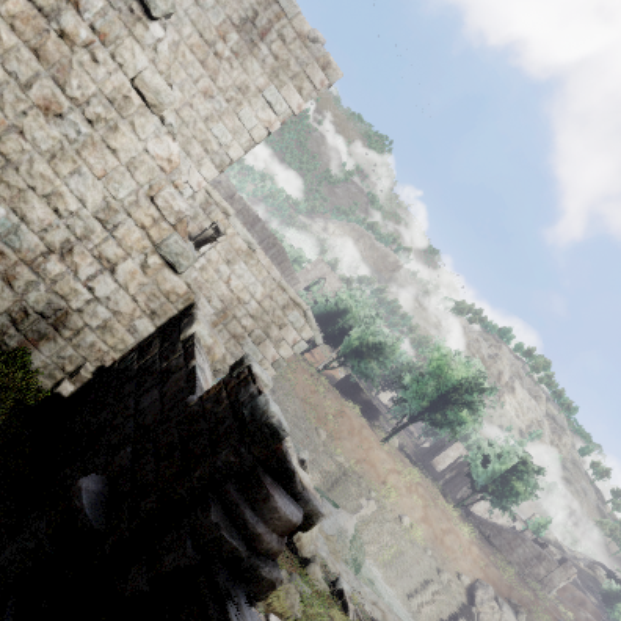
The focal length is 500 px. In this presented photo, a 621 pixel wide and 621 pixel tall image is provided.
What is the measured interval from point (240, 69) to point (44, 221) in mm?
7081

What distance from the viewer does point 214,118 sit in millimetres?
12663

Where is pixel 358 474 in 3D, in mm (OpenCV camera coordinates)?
(3952, 14107, 45381)

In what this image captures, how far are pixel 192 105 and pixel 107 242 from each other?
18.8ft

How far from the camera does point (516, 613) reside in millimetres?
46083

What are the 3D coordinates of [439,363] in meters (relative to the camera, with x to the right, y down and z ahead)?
(11.97, 4.79, 49.32)

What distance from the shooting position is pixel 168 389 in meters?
7.18

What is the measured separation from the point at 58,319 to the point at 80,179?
8.42ft

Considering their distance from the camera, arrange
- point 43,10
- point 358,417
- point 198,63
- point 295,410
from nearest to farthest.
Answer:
point 43,10, point 198,63, point 295,410, point 358,417

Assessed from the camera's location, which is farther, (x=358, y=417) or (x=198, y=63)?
(x=358, y=417)

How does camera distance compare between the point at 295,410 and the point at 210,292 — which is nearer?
the point at 210,292

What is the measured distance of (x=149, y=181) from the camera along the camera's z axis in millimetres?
8375

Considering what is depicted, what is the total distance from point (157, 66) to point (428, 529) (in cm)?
4764

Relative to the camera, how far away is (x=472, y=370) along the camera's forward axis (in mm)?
50514

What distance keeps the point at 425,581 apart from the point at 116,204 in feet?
142

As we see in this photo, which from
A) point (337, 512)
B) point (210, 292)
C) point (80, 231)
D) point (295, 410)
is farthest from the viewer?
point (295, 410)

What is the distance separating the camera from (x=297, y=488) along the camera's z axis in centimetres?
508

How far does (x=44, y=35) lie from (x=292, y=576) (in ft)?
40.8

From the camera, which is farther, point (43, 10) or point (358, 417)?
point (358, 417)

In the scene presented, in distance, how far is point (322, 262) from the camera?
71.9 m

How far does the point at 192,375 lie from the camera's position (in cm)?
711

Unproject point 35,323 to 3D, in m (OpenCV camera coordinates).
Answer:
(-4.95, 0.24, 8.59)

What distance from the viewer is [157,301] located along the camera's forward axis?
363 inches
